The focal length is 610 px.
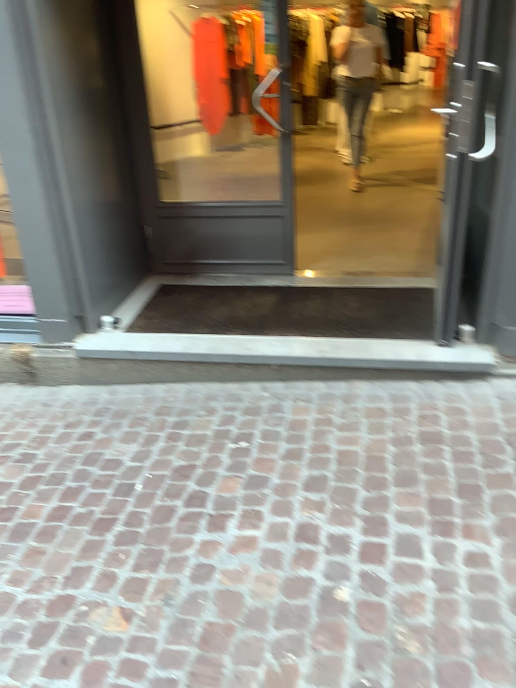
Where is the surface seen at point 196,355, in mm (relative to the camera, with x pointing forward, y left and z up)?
(3033, 307, -55)

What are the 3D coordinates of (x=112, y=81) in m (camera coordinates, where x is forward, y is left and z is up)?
(3.49, 0.84, 1.52)

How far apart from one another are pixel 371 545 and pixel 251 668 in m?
0.56

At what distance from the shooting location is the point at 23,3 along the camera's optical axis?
2576 millimetres

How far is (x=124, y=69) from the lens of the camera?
139 inches

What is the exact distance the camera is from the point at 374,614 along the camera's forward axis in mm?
1789

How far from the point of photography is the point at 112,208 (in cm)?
359

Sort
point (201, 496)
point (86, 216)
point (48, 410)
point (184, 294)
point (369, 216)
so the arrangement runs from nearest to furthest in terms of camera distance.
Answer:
point (201, 496)
point (48, 410)
point (86, 216)
point (184, 294)
point (369, 216)

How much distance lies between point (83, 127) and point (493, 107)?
6.60ft

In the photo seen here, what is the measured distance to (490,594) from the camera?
1806 mm

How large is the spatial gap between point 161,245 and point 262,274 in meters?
0.69

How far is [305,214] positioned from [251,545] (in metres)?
3.37

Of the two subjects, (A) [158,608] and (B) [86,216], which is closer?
(A) [158,608]

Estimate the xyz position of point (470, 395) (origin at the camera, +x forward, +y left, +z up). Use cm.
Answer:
(271, -94, -23)

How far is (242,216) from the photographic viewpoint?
148 inches

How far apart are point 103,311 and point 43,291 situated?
430 millimetres

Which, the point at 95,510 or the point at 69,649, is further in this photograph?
the point at 95,510

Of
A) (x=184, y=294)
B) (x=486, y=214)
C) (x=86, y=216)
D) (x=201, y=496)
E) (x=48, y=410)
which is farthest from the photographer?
(x=184, y=294)

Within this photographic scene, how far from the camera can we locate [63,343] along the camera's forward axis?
10.5 ft

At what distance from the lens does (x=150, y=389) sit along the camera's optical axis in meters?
3.06

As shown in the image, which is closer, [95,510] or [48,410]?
[95,510]

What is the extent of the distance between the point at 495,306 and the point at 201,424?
1429mm

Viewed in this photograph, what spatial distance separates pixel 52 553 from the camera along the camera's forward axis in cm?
216
